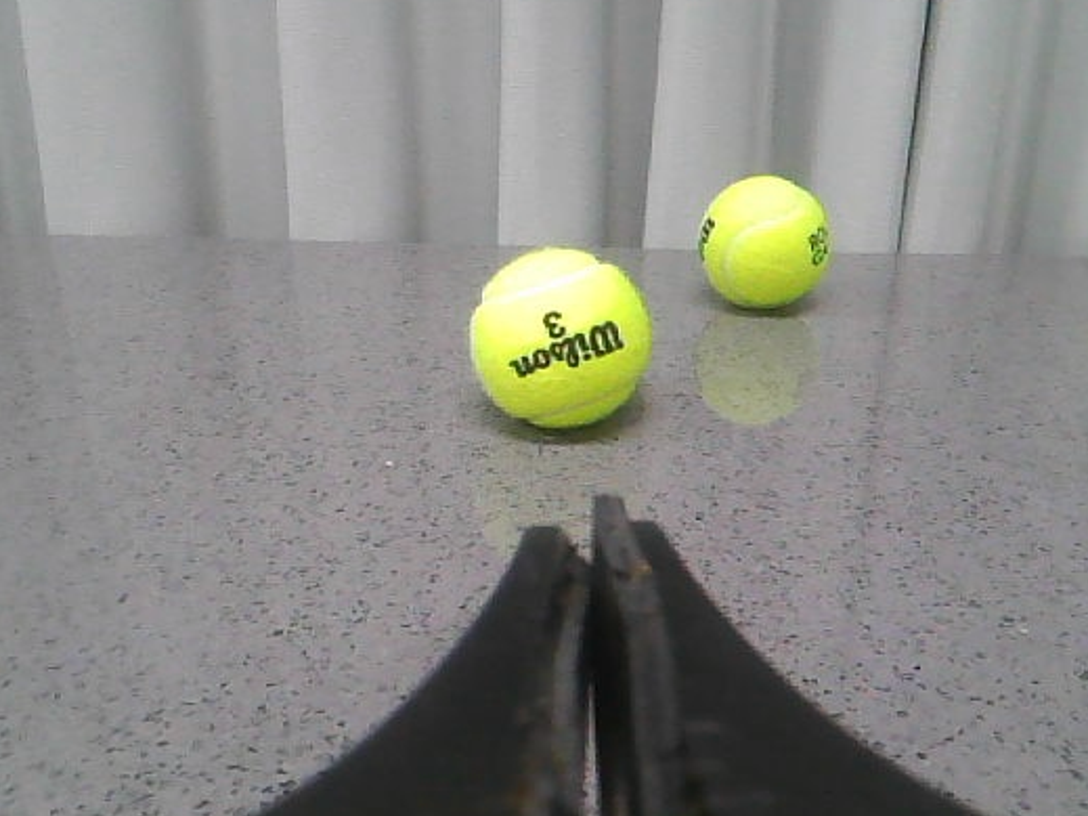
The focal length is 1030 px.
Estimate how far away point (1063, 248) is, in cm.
67.1
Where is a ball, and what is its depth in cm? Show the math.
Position in the image: (558, 330)
Edges: (470, 337), (650, 337)
Size in pixels = 650 - 470 = 180 px
Actual size: about 6.7 cm
Distance from the camera = focal length * actual size / size in pixels = 1030 * 6.7 / 180 = 38.3 cm
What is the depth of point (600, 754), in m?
0.11
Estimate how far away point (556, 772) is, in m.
0.07
